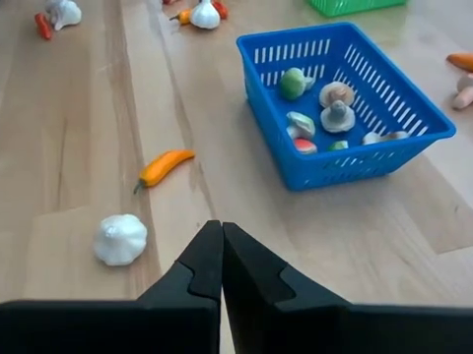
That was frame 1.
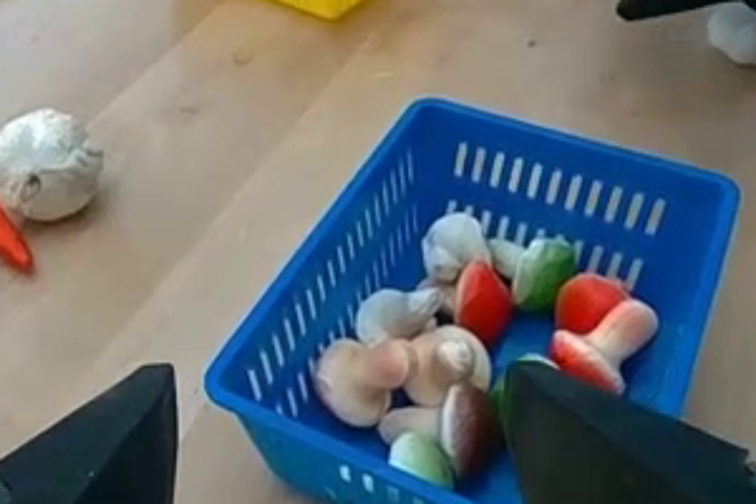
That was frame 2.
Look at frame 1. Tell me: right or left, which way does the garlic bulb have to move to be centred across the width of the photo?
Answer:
right
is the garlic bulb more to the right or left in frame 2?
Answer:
left
